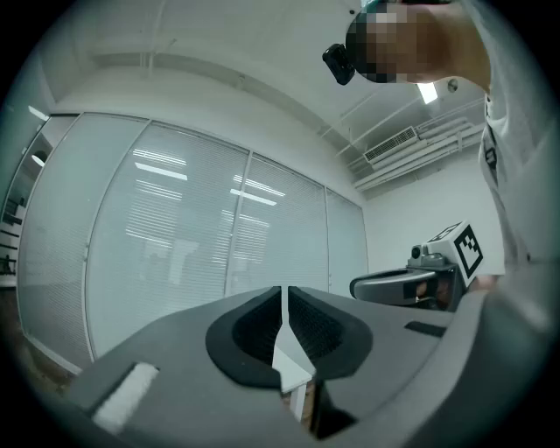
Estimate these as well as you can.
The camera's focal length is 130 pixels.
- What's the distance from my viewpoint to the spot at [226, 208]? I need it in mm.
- 1046 mm
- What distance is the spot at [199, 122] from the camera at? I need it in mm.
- 1009 mm
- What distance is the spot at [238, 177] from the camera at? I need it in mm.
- 1162 mm
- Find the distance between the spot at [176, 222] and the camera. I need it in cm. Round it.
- 82 cm
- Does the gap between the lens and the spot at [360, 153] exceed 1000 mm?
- yes
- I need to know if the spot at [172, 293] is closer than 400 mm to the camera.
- no
